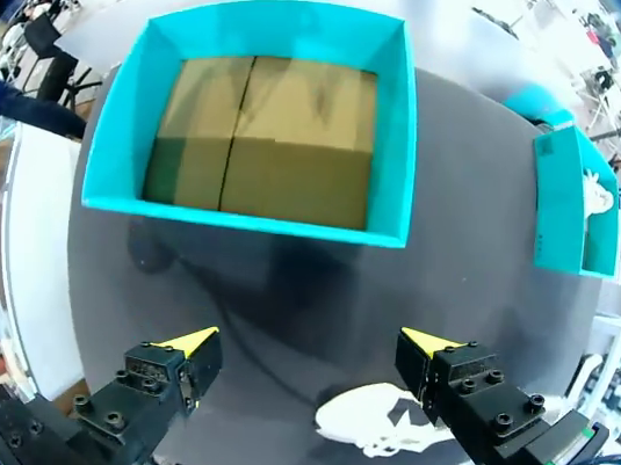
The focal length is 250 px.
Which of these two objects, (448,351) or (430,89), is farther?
(430,89)

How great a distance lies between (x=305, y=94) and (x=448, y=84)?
0.283 m

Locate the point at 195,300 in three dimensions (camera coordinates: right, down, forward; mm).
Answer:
(-181, 106, 346)

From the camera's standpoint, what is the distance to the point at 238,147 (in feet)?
1.113

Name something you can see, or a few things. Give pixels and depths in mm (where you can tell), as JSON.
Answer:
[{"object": "shoebox", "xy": [266, 216]}, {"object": "shoe", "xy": [372, 420], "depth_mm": 297}]

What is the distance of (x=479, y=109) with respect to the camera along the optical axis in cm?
35.9

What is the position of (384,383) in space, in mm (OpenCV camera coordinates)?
(132, 266, 361)

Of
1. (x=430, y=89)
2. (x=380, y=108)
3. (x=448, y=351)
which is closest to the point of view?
(x=448, y=351)

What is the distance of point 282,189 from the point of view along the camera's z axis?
342 millimetres

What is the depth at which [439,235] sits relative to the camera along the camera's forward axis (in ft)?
1.176

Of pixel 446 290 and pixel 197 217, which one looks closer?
pixel 197 217

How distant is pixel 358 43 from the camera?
11.07 inches

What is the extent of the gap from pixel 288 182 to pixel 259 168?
0.155ft

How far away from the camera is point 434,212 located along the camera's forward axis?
35.7 centimetres

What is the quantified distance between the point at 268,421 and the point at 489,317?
0.470 meters

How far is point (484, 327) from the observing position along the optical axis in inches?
14.47

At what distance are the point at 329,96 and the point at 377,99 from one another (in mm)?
77

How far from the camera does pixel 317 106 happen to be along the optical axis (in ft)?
1.123
